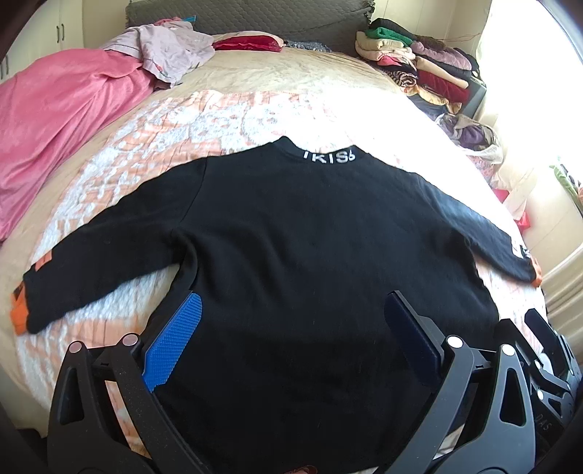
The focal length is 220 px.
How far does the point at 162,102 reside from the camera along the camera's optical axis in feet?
1.498

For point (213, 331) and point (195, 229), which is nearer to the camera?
point (213, 331)

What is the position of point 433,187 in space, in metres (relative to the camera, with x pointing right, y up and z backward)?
(0.266, 0.082, -0.352)

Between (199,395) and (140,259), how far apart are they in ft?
0.471

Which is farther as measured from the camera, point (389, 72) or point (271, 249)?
point (389, 72)

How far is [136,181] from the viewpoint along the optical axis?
27.5 cm

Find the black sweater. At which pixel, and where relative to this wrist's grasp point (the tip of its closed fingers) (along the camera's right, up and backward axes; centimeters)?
[310, 255], offset (2.1, 1.0, -10.4)

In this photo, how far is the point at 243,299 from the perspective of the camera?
0.624ft

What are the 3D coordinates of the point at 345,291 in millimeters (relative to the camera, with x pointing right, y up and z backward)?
(54, -58, -210)

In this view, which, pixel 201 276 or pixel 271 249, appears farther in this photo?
pixel 271 249

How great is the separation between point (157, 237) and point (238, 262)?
0.092m

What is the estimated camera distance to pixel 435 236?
276mm

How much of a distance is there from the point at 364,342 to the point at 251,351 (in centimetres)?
9.5

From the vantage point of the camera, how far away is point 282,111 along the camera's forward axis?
452mm

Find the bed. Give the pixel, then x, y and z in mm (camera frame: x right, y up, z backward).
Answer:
(255, 109), at (-79, 273, -445)

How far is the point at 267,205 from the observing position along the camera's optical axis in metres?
0.267

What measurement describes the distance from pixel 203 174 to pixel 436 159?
0.517m

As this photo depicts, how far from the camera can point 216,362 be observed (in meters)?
0.150

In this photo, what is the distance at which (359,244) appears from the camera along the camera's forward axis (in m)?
0.252
